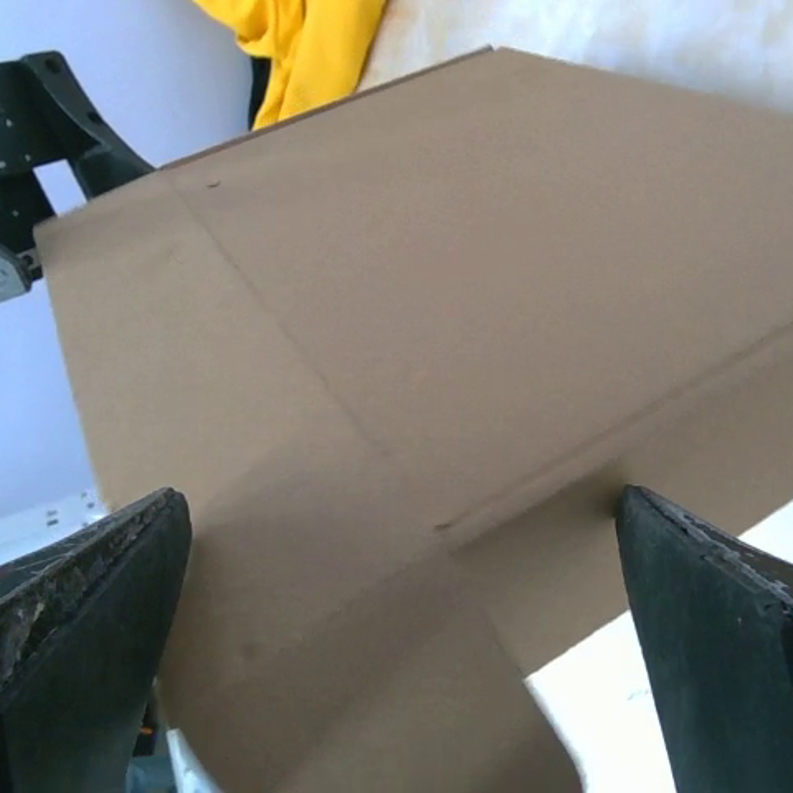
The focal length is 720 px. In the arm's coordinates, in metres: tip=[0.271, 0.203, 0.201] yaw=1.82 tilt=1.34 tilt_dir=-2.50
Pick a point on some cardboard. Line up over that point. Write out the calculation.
Cardboard: at (546, 281)
Going straight down, the gripper lands at: (402, 499)
Offset right in the picture ≈ 0.001 m
Offset up in the picture ≈ 0.058 m
Picture right, in the arm's axes = (cos(yaw), sin(yaw)) = (cos(1.82), sin(1.82)) = (-0.247, 0.969)
Picture up, in the arm's axes = (-sin(yaw), cos(yaw)) = (-0.969, -0.247)
Move = offset right · picture right + offset up · picture up = 0.001 · (-0.247, 0.969) + 0.058 · (-0.969, -0.247) = (-0.056, -0.013) m
New position = tip + move = (0.271, 0.203) + (-0.056, -0.013) = (0.215, 0.190) m
Length of the move = √((-0.056)² + (-0.013)²) = 0.057 m
Lined up before the move (within 0.02 m)? 0.057 ≥ 0.02, so no
